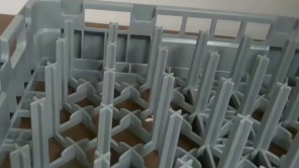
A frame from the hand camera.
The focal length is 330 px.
Out of the dishwasher rack near (190, 136) and the spot at pixel (84, 35), which one is the farther away?
A) the spot at pixel (84, 35)
B) the dishwasher rack near (190, 136)
-> A) the spot at pixel (84, 35)
For this photo, is the spot at pixel (204, 73) or the spot at pixel (249, 11) closer to the camera?
A) the spot at pixel (249, 11)
B) the spot at pixel (204, 73)
-> B) the spot at pixel (204, 73)
How far does the spot at pixel (153, 19) lie from the point of view of this shot?
A) 351.6cm
B) 174.6cm
C) 86.7cm
D) 43.1cm
-> D) 43.1cm
What depth does the camera see the spot at pixel (77, 66) at?
A) 12.3cm
B) 43.7cm
C) 28.6cm
D) 18.8cm
-> B) 43.7cm
Tell me the distance from the viewpoint to the spot at pixel (41, 82).
A) 40.6cm
B) 18.7cm
C) 12.7cm
D) 27.5cm
-> A) 40.6cm
So how far is the spot at pixel (241, 57) from the spot at pixel (84, 35)?
A) 4.7cm
B) 12.6cm
C) 20.5cm
D) 7.7cm
-> C) 20.5cm
